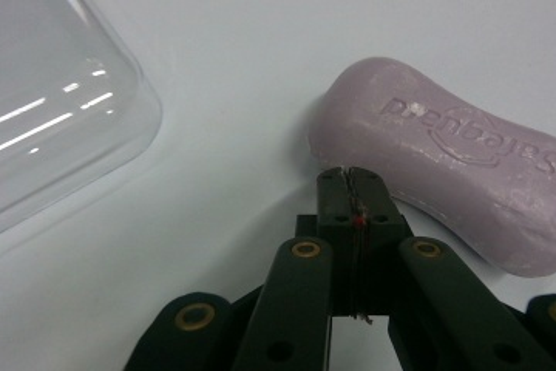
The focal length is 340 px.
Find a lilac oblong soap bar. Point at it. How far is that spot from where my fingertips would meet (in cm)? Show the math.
Where the fingertips would meet: pixel (345, 191), depth ≈ 11.2 cm
Lilac oblong soap bar: pixel (459, 158), depth ≈ 10.4 cm
Ahead = object depth − fingertip depth = 10.4 − 11.2 = -0.8 cm
Right of the fingertips ≈ 3.5 cm
Down from the fingertips ≈ -1.0 cm
Total distance = √(ahead² + right² + down²) = √((-0.8)² + 3.5² + (-1.0)²) = 3.7 cm
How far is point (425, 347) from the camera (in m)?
0.063
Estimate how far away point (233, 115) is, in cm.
13.7
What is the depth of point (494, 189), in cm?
10.2
